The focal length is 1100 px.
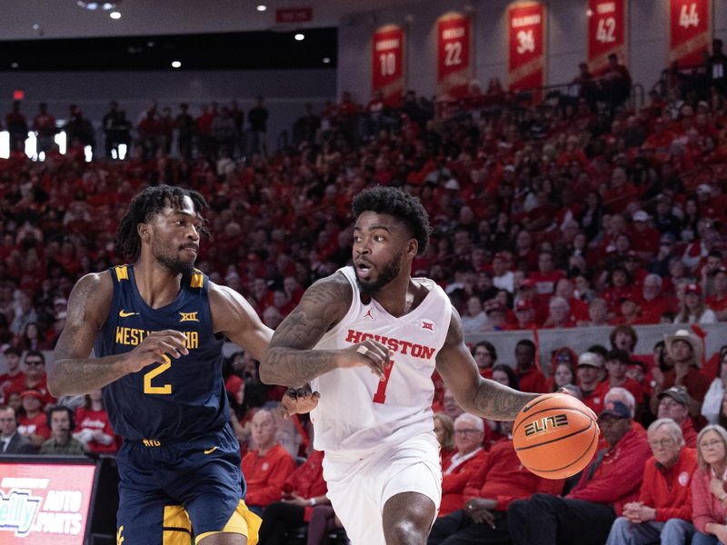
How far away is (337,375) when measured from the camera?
465cm

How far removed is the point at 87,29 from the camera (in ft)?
85.7

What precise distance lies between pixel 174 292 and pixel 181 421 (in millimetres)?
586

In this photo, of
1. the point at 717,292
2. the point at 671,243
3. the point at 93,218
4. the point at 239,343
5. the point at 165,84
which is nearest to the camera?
the point at 239,343

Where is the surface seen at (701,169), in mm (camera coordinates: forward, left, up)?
(14539, -4443, 1357)

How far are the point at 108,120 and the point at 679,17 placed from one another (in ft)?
40.2

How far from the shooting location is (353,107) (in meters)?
23.0

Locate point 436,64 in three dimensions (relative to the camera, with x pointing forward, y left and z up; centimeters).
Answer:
(2442, -162, 459)

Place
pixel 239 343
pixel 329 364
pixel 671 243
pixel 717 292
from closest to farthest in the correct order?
1. pixel 329 364
2. pixel 239 343
3. pixel 717 292
4. pixel 671 243

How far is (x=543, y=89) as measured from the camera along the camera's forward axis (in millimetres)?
21359

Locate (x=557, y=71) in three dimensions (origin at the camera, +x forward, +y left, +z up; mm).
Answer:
(22594, -3968, 4116)

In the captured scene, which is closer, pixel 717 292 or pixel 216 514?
pixel 216 514

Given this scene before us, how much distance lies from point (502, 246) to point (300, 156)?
867cm

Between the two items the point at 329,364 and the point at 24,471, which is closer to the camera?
the point at 329,364

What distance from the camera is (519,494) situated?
809cm

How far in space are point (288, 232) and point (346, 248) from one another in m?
2.06

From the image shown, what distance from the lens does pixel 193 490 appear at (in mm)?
4645

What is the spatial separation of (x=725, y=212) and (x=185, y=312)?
9992 millimetres

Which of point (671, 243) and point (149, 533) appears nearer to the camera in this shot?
point (149, 533)

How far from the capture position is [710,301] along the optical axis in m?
10.5

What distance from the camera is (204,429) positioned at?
15.6 ft

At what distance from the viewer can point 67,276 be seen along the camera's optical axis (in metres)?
16.5

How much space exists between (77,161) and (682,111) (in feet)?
41.3
